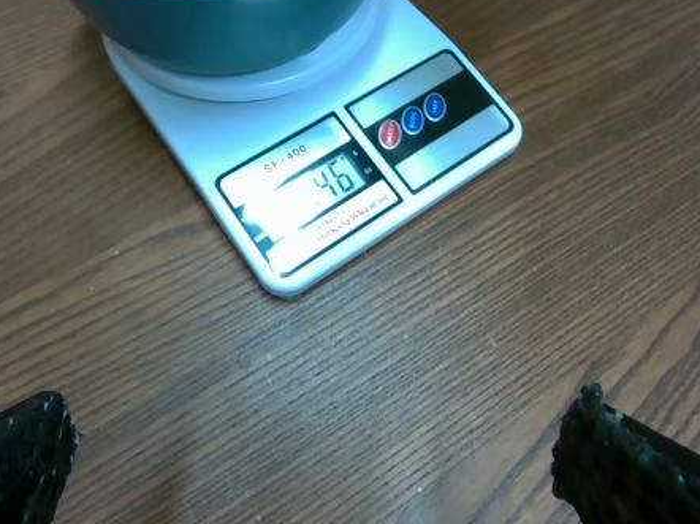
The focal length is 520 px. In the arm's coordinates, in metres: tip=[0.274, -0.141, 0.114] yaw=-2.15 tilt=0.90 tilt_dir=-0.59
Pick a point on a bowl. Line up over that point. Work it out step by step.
Bowl: pixel (236, 30)
Going straight down, the gripper lands at: (316, 456)
Error right in the image ≈ -0.032 m
Error up in the image ≈ 0.138 m
Image right, in the arm's axes = (cos(yaw), sin(yaw)) = (cos(-2.15), sin(-2.15)) = (-0.547, -0.837)
Image up, in the arm's axes = (-sin(yaw), cos(yaw)) = (0.837, -0.547)
Move = error right * image right + error up * image up = -0.032 * (-0.547, -0.837) + 0.138 * (0.837, -0.547) = (0.133, -0.049) m
New position = tip + move = (0.274, -0.141) + (0.133, -0.049) = (0.407, -0.190) m
Distance to move = sqrt(0.133^2 + (-0.049)^2) = 0.142 m
Lined up before moving (within 0.02 m)? 0.142 >= 0.02, so no
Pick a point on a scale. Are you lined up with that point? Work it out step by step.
Scale: pixel (325, 144)
Going straight down, the gripper lands at: (316, 456)
Error right in the image ≈ 0.002 m
Error up in the image ≈ 0.134 m
Image right, in the arm's axes = (cos(yaw), sin(yaw)) = (cos(-2.15), sin(-2.15)) = (-0.547, -0.837)
Image up, in the arm's axes = (-sin(yaw), cos(yaw)) = (0.837, -0.547)
Move = error right * image right + error up * image up = 0.002 * (-0.547, -0.837) + 0.134 * (0.837, -0.547) = (0.111, -0.075) m
New position = tip + move = (0.274, -0.141) + (0.111, -0.075) = (0.385, -0.216) m
Distance to move = sqrt(0.111^2 + (-0.075)^2) = 0.134 m
Lined up (within 0.02 m)? 0.134 >= 0.02, so no
